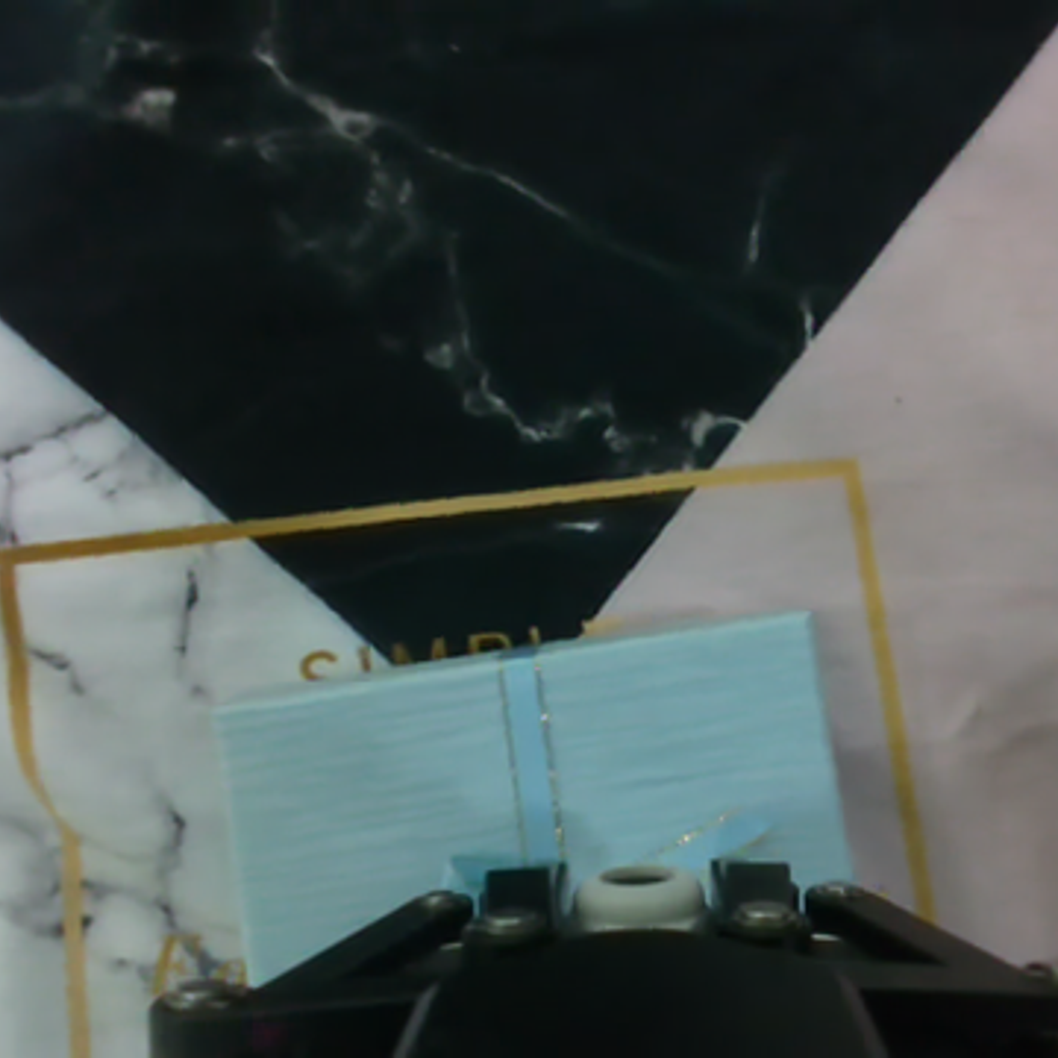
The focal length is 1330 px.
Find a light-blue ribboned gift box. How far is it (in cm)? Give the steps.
Location: (615, 750)
Opposite edges: (233, 842), (826, 736)
Span in the image = sqrt((826 - 233)^2 + (842 - 736)^2) = 602 px
True span: about 15.4 cm
Depth = focal length * true span / span in the image = 1330 * 15.4 / 602 = 34.0 cm
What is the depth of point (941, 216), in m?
0.411
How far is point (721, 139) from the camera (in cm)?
40.8
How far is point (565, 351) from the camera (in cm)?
40.4
